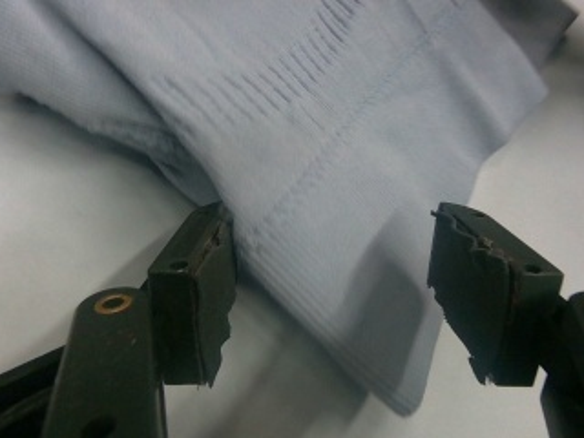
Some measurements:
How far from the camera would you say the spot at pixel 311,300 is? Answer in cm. About 9.3 cm
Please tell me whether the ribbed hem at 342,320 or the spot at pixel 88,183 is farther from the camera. The spot at pixel 88,183
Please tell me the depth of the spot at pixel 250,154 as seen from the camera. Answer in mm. About 98 mm
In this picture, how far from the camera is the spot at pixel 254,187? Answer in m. About 0.096 m
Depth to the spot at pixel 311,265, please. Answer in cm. About 9.6 cm
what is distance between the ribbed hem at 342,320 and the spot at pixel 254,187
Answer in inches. About 1.5 in
